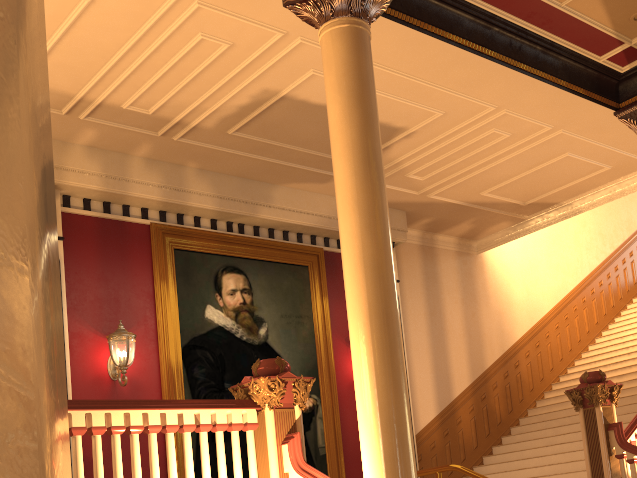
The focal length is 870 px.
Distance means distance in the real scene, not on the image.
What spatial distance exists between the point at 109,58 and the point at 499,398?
8341 millimetres

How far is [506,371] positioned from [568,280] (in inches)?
110

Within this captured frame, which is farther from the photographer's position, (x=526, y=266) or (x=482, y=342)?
(x=526, y=266)

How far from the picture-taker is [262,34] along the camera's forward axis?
26.9ft

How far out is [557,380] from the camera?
14.9m

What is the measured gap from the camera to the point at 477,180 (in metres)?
11.9

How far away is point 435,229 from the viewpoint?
13746 mm

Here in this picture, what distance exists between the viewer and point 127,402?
589 cm

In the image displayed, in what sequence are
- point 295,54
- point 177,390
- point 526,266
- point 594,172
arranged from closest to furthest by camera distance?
point 295,54, point 177,390, point 594,172, point 526,266

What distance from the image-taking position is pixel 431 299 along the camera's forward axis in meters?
13.5

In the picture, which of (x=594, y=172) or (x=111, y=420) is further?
(x=594, y=172)

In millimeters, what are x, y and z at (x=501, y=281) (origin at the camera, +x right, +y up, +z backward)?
(3120, -693, -14743)

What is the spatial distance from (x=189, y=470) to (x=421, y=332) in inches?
300

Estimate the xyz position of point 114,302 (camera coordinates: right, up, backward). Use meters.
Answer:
(-2.26, -0.73, -10.05)

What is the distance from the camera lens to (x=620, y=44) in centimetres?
857

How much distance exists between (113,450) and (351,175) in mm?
2385

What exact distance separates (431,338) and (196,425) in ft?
24.9

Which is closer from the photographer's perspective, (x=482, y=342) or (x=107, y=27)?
(x=107, y=27)

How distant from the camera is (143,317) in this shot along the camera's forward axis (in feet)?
33.5

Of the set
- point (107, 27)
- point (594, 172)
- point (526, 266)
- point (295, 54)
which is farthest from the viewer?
point (526, 266)

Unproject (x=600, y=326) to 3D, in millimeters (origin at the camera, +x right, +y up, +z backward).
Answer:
(5398, -1609, -16189)

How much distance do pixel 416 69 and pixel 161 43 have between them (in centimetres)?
244

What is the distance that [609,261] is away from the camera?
669 inches
